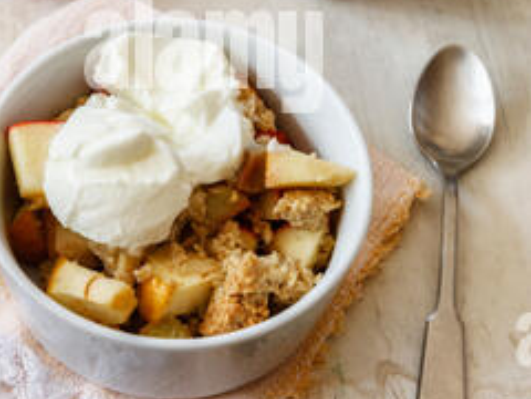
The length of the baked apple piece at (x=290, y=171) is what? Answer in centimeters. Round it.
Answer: It measures roughly 3 cm.
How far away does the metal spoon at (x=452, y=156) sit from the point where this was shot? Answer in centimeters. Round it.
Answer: The camera is 60 cm from the metal spoon at (x=452, y=156).
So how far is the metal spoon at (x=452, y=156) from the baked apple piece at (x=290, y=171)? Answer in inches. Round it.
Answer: 4 in
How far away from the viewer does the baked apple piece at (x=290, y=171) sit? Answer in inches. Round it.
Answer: Maybe 21 in.
